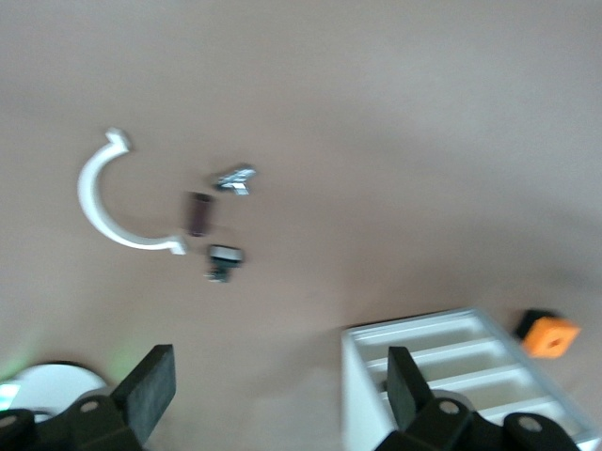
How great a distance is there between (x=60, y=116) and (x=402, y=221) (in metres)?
0.527

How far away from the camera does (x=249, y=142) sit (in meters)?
0.524

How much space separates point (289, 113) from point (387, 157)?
0.169 meters

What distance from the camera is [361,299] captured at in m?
0.692

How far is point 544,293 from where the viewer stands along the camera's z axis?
77.5 centimetres

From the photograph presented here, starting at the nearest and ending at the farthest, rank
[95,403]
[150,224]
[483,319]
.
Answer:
[95,403] → [150,224] → [483,319]

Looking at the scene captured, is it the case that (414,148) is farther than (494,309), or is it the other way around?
(494,309)

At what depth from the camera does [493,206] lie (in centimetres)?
64.9

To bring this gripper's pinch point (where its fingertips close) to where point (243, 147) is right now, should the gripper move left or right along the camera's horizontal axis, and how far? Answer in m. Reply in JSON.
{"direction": "left", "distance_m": 0.077}

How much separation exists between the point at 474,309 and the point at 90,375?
0.750 m

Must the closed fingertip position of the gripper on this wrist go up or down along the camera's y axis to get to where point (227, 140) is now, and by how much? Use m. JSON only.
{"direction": "up", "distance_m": 0.189}

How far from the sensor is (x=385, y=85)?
1.705ft

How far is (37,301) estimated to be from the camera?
1.898 feet

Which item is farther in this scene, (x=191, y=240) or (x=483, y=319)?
(x=483, y=319)

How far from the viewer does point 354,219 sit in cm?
61.0

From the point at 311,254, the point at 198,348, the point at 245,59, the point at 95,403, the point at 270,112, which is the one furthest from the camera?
the point at 198,348

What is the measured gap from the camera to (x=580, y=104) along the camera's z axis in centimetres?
58.7

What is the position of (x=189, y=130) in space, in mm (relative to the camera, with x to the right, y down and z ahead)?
(-158, -138, 502)

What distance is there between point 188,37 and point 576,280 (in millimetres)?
869

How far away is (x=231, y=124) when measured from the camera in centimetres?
50.8

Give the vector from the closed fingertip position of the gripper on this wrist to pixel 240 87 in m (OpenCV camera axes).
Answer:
(-0.075, -0.253, 0.324)

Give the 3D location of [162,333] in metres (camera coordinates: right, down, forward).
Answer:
(-0.253, 0.185, 0.648)

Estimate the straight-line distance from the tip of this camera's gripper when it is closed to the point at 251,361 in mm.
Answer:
592

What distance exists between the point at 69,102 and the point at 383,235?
0.502 m

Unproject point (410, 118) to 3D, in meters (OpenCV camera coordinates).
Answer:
(0.161, -0.167, 0.549)

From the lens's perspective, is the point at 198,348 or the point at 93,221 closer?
the point at 93,221

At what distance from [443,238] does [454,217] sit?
43 mm
